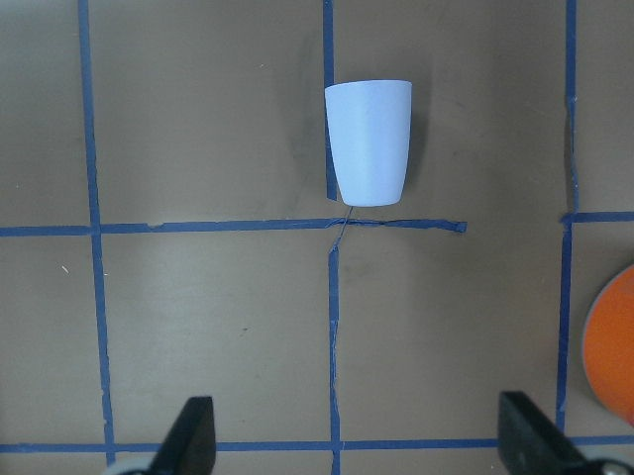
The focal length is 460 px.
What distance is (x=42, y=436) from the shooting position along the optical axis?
49.4 cm

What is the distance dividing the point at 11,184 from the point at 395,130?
390 millimetres

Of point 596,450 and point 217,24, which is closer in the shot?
point 217,24

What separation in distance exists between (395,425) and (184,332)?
0.24m

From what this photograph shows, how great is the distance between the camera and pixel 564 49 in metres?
0.45

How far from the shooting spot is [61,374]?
0.49 meters

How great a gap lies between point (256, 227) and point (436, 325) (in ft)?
0.69

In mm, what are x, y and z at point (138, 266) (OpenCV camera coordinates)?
(-186, 28, 474)

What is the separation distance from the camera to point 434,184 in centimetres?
46.1

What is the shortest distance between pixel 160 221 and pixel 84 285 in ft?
0.35

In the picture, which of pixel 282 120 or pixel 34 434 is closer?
pixel 282 120

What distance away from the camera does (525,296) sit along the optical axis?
18.46 inches

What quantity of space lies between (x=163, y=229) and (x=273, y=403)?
21.5 cm

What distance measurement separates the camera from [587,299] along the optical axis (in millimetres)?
468

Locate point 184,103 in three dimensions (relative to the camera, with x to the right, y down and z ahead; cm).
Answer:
(-13.3, -13.5, 45.7)

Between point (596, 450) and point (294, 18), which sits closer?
point (294, 18)

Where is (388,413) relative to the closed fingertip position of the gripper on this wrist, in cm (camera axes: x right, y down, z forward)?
(6.2, 12.5, 32.3)

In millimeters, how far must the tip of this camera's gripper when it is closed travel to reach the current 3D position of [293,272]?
314

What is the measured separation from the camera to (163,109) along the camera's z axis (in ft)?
1.50

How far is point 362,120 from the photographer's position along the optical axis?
38.9cm

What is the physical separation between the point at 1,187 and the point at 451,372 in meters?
0.50

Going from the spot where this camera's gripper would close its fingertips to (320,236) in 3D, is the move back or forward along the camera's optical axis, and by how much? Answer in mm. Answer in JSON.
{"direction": "forward", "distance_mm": 307}

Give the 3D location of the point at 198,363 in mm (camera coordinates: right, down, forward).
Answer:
(-126, 131, 482)

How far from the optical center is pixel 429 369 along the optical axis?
478 mm

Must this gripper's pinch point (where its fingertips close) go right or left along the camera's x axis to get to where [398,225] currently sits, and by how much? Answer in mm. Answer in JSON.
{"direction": "right", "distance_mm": 69}
